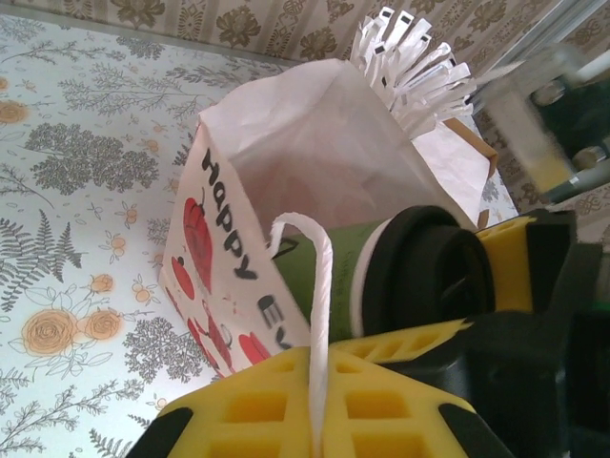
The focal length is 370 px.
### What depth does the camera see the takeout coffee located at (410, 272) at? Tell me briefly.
The takeout coffee located at (410, 272) has a depth from the camera of 14.0 centimeters.

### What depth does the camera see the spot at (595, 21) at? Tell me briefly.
The spot at (595, 21) has a depth from the camera of 65.7 centimeters.

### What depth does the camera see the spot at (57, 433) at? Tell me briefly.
The spot at (57, 433) has a depth from the camera of 29.8 centimeters.

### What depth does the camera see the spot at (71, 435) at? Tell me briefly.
The spot at (71, 435) has a depth from the camera of 30.1 centimeters.

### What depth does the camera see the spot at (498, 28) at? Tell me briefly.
The spot at (498, 28) has a depth from the camera of 69.6 centimeters.

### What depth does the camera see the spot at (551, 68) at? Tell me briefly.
The spot at (551, 68) has a depth from the camera of 9.4 centimeters.

